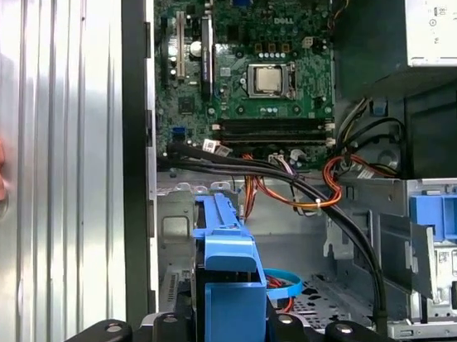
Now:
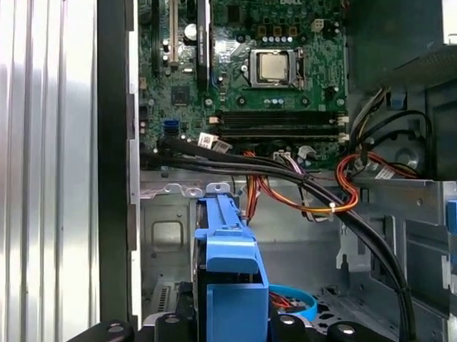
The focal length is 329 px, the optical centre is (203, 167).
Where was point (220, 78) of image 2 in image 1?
[221, 90]
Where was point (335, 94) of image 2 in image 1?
[323, 103]
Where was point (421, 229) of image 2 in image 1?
[392, 220]
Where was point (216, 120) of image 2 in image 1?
[218, 127]
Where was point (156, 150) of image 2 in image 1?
[165, 154]
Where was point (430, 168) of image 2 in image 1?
[404, 168]
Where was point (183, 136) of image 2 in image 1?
[189, 141]
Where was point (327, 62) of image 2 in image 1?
[316, 74]
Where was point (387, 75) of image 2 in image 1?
[366, 88]
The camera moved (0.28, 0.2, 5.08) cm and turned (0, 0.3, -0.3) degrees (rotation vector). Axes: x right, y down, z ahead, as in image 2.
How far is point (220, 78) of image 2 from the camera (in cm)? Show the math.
In image 1: (221, 90)
Lens distortion: small
Corrected for the turn = (221, 90) rotated by (0, -0.3, 0.3) degrees = (220, 90)
Disparity in y = 90 − 78 = 12 px
Pixels from centre = 90 − 167 = -77 px
Depth = (focal length × move down − pixels from centre × move ahead) / disparity = (329 × 0.2 − (-77) × 5.08) / 12 = (65.8 − (-391.16)) / 12 = 456.96 / 12 = 38.1 cm
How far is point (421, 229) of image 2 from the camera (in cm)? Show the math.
In image 1: (392, 220)
Lens distortion: small
Corrected for the turn = (392, 220) rotated by (0, -0.3, 0.3) degrees = (389, 221)
Disparity in x = 389 − 421 = -32 px
Pixels from centre = 389 − 203 = 186 px
Depth = (focal length × move right − pixels from centre × move ahead) / disparity = (329 × 0.28 − 186 × 5.08) / (-32) = (92.12 − 944.88) / (-32) = -852.76 / (-32) = 26.6 cm
